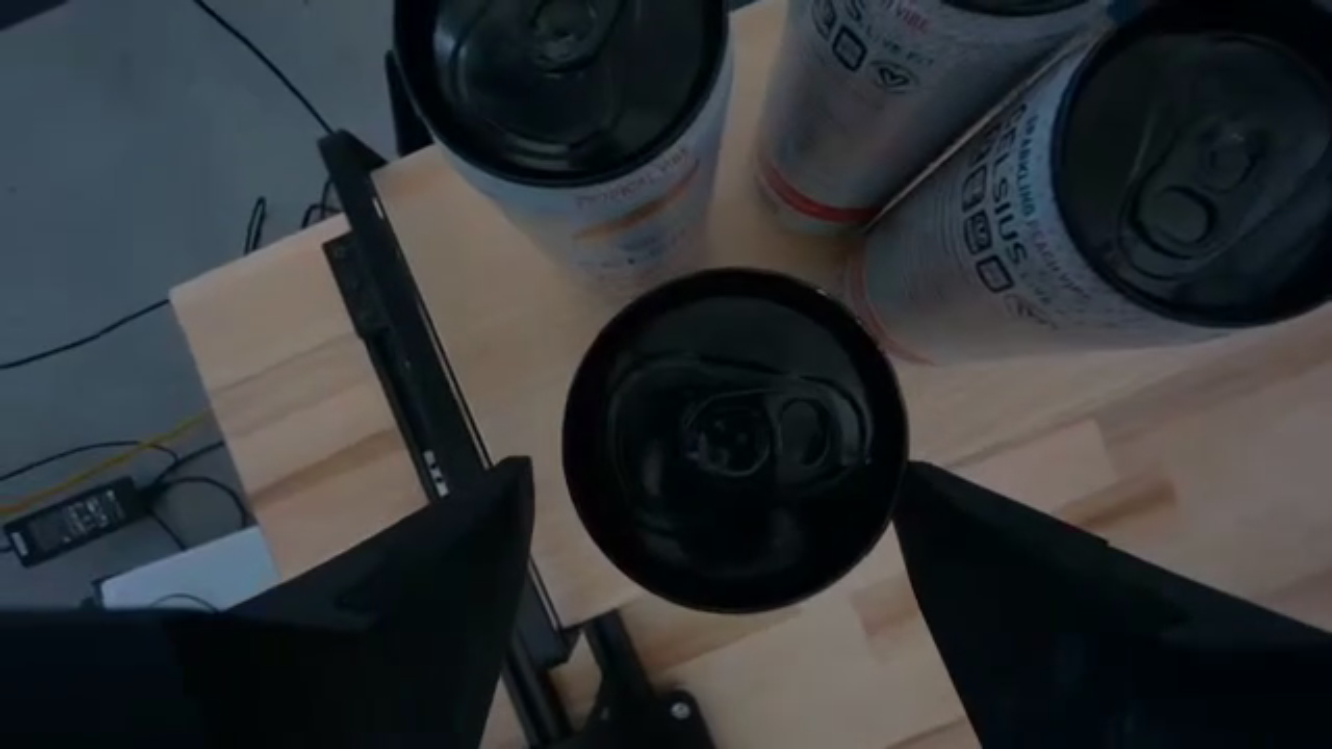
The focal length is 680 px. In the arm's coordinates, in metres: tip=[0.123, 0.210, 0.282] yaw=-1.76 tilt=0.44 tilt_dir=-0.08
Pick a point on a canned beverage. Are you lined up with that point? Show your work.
Canned beverage: at (1116, 227)
Spot straight below the gripper: (732, 498)
Error right in the picture ≈ 0.062 m
Error up in the picture ≈ 0.043 m
Picture right, in the arm's axes = (cos(yaw), sin(yaw)) = (cos(-1.76), sin(-1.76)) = (-0.188, -0.982)
Picture up, in the arm's axes = (-sin(yaw), cos(yaw)) = (0.982, -0.188)
Move = error right · picture right + error up · picture up = 0.062 · (-0.188, -0.982) + 0.043 · (0.982, -0.188) = (0.031, -0.069) m
Target = tip + move = (0.123, 0.210) + (0.031, -0.069) = (0.154, 0.141) m
Distance to move = √(0.031² + (-0.069)²) = 0.076 m
Lined up (within 0.02 m)? 0.076 ≥ 0.02, so no
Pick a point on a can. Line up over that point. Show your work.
Can: at (571, 90)
Spot straight below the gripper: (732, 498)
Error right in the picture ≈ -0.025 m
Error up in the picture ≈ 0.066 m
Picture right, in the arm's axes = (cos(yaw), sin(yaw)) = (cos(-1.76), sin(-1.76)) = (-0.188, -0.982)
Picture up, in the arm's axes = (-sin(yaw), cos(yaw)) = (0.982, -0.188)
Move = error right · picture right + error up · picture up = -0.025 · (-0.188, -0.982) + 0.066 · (0.982, -0.188) = (0.070, 0.012) m
Target = tip + move = (0.123, 0.210) + (0.070, 0.012) = (0.193, 0.222) m
Distance to move = √(0.070² + 0.012²) = 0.071 m
Lined up already (within 0.02 m)? 0.071 ≥ 0.02, so no
